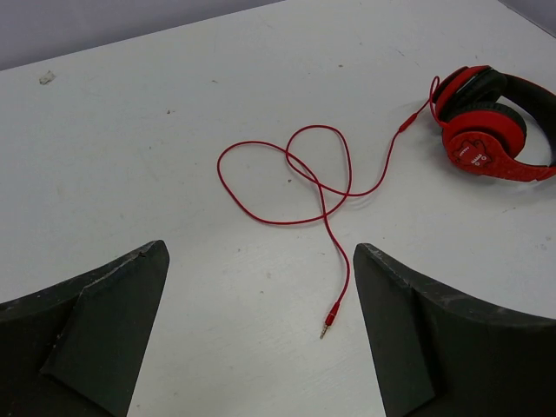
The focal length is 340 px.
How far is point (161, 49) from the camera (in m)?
0.576
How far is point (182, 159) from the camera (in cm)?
45.6
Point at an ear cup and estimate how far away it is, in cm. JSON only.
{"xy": [495, 119], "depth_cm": 38.4}
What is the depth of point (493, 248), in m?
0.389
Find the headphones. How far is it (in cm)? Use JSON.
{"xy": [485, 132], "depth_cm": 39.1}
